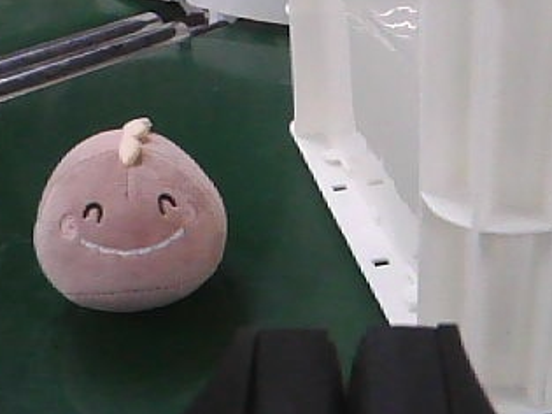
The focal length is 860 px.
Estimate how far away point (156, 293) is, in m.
0.364
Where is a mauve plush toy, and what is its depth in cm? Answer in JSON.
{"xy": [130, 223], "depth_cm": 35.3}
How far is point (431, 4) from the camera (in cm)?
26.8
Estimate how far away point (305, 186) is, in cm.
49.3
